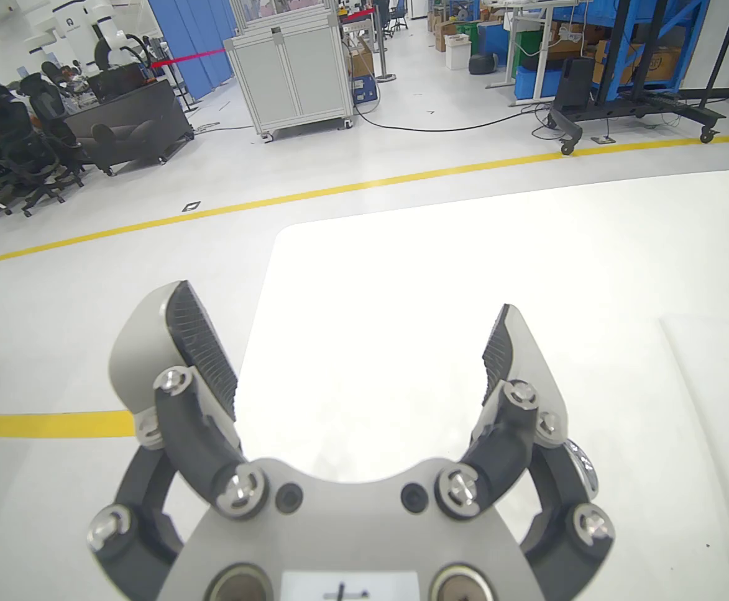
### Between the point at column 68, row 478 and the point at column 266, row 0, which is further from where the shot was taken?
point at column 266, row 0

### Between the point at column 402, row 192 and the point at column 246, row 75, which is further from where the shot was taken?
point at column 246, row 75

### Between the point at column 408, row 222 and the point at column 114, row 147, which is further from where the shot was taken?
point at column 114, row 147

### Does the point at column 233, row 291 lie beyond 0.8 m of the camera?
Yes

### Estimate how far the point at column 266, row 0 lies from the point at column 408, row 222 in the physical scene. (in metres)
3.17

### Calculate the distance from the point at column 402, row 192 to the point at column 68, row 478. (in metres)
2.07

### Tell me how far it is between the point at column 246, row 75 and the point at column 233, row 291. (in metres)
2.32

